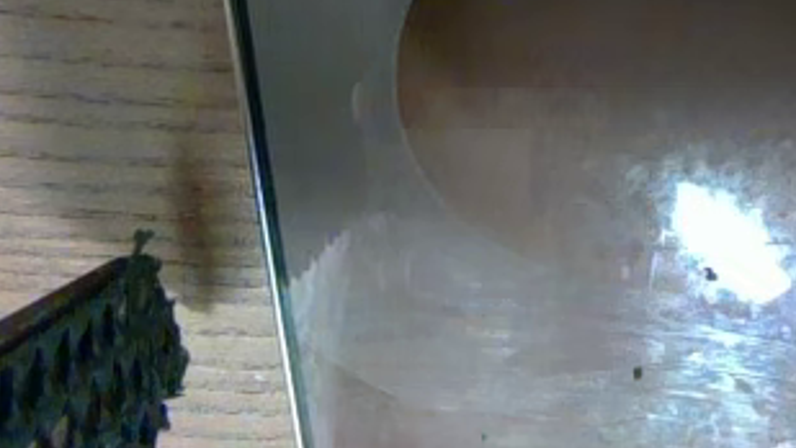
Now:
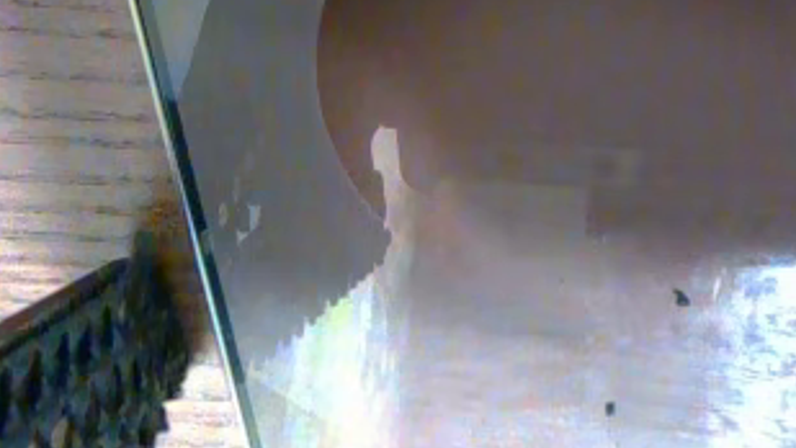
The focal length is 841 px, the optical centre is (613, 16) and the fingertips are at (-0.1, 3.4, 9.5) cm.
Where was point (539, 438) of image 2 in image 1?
[570, 400]
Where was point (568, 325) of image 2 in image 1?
[604, 297]
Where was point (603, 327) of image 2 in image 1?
[637, 299]
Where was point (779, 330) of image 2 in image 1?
[793, 302]
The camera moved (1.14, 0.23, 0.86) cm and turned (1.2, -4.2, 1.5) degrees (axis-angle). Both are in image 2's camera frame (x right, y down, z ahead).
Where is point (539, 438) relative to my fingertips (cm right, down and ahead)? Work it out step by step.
Match in image 1: (570, 400)
Lens distortion: small
Corrected for the turn = (570, 400) rotated by (-1.2, 4.2, -1.5) degrees = (642, 421)
Parallax in x = 642 - 539 = 103 px
Pixels from centre = 642 - 613 = 29 px
Depth = (focal length * move right - pixels from centre * move ahead) / parallax = (841 * 1.14 - 29 * 0.86) / 103 = (958.74 - 24.94) / 103 = 933.8 / 103 = 9.1 cm
Right of the camera = (x - centre x) * depth / focal length = (539 - 613) * 9.1 / 841 = -0.8 cm
Down from the camera = (y - centre y) * depth / focal length = (438 - 16) * 9.1 / 841 = 4.6 cm
From the fingertips = (right, down, depth) - fingertips = (-0.8, 4.6, 9.1) - (-0.1, 3.4, 9.5) = (-0.7, 1.2, -0.4) cm
If I closed now, would that point be between the fingertips? yes
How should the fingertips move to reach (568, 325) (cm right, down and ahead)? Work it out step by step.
Match in image 1: (604, 297)
Lens distortion: small
Corrected for the turn = (604, 297) rotated by (-1.2, 4.2, -1.5) degrees = (674, 317)
Parallax in x = 674 - 568 = 106 px
Pixels from centre = 674 - 613 = 61 px
Depth = (focal length * move right - pixels from centre * move ahead) / parallax = (841 * 1.14 - 61 * 0.86) / 106 = (958.74 - 52.46) / 106 = 906.28 / 106 = 8.5 cm
Right of the camera = (x - centre x) * depth / focal length = (568 - 613) * 8.5 / 841 = -0.5 cm
Down from the camera = (y - centre y) * depth / focal length = (325 - 16) * 8.5 / 841 = 3.1 cm
From the fingertips = (right, down, depth) - fingertips = (-0.5, 3.1, 8.5) - (-0.1, 3.4, 9.5) = (-0.4, -0.3, -1.0) cm
If I closed now, would that point be between the fingertips? yes
